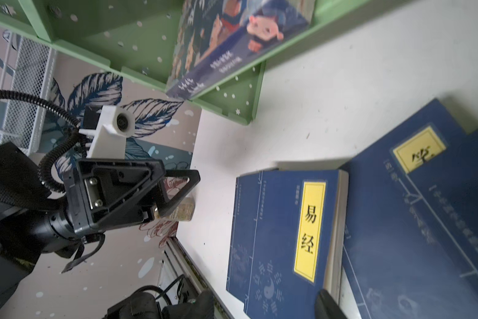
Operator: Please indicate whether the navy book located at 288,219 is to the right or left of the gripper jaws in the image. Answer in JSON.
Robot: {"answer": "right"}
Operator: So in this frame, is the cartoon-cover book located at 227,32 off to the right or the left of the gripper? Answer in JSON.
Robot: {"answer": "left"}
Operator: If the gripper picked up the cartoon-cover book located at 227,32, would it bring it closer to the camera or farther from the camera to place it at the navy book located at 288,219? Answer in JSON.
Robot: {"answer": "farther"}
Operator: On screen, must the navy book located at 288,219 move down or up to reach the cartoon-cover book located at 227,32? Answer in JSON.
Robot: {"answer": "up"}
